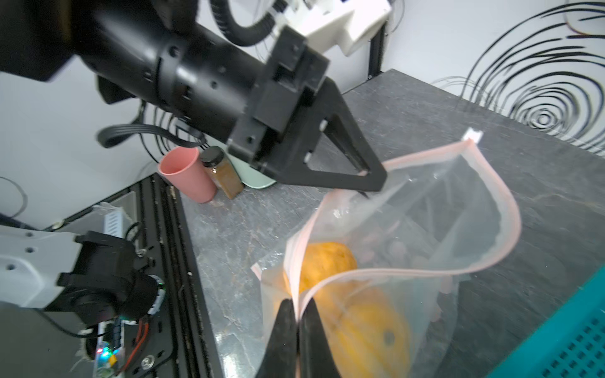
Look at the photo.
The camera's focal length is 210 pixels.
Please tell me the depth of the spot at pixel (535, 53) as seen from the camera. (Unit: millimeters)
396
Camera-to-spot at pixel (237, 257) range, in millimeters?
378
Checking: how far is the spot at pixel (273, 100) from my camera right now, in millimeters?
100
